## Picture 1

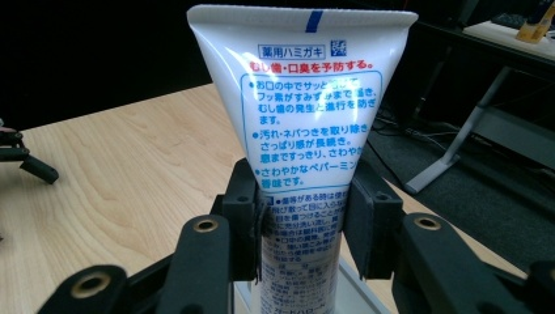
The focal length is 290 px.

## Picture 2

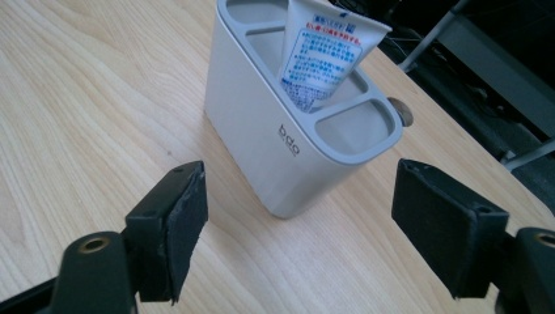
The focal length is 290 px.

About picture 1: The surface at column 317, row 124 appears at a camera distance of 79 mm.
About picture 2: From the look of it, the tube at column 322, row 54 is 173 mm from the camera.
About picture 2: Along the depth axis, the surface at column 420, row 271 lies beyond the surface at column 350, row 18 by 114 mm.
